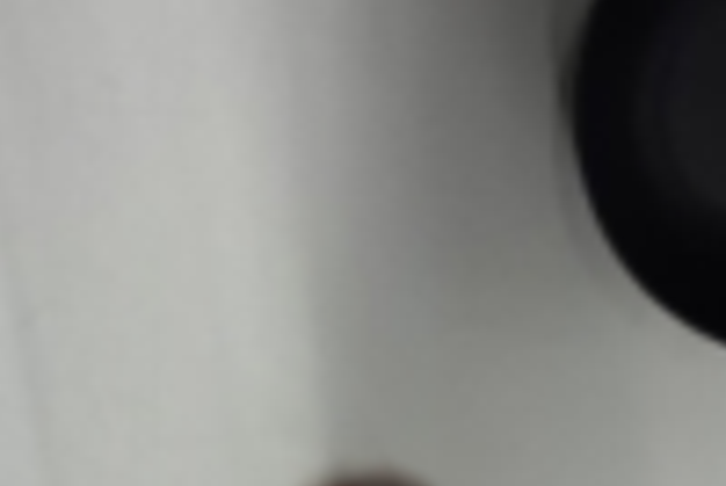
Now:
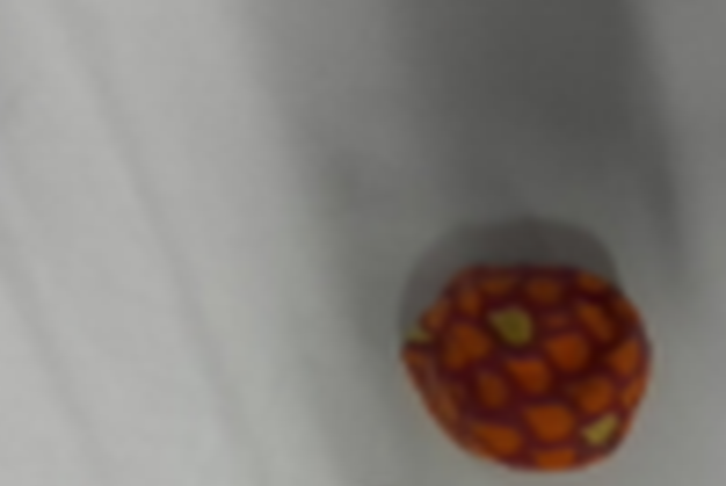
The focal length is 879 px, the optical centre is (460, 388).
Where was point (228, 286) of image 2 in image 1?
[164, 469]
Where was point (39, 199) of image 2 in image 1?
[38, 385]
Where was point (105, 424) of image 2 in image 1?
out of view
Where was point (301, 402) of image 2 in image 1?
out of view
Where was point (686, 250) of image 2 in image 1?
out of view
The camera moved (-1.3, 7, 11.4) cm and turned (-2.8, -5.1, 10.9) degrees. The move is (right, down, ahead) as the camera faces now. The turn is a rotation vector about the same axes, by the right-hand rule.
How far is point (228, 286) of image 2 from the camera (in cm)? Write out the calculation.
Match in image 1: (164, 469)
Lens distortion: small
Without the rotation = (164, 469) rotated by (2.8, 5.1, -10.9) degrees = (265, 470)
Shift in y = 470 - 286 = 184 px
Pixels from centre = 470 - 388 = 82 px
Depth = (focal length · move down - pixels from centre · move ahead) / shift = (879 · 7 - 82 · 11.4) / 184 = (6153 - 934.8) / 184 = 5218.2 / 184 = 28.4 cm
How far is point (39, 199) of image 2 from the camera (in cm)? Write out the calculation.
Match in image 1: (38, 385)
Lens distortion: small
Without the rotation = (38, 385) rotated by (2.8, 5.1, -10.9) degrees = (133, 413)
Shift in y = 413 - 199 = 214 px
Pixels from centre = 413 - 388 = 25 px
Depth = (focal length · move down - pixels from centre · move ahead) / shift = (879 · 7 - 25 · 11.4) / 214 = (6153 - 285) / 214 = 5868 / 214 = 27.4 cm
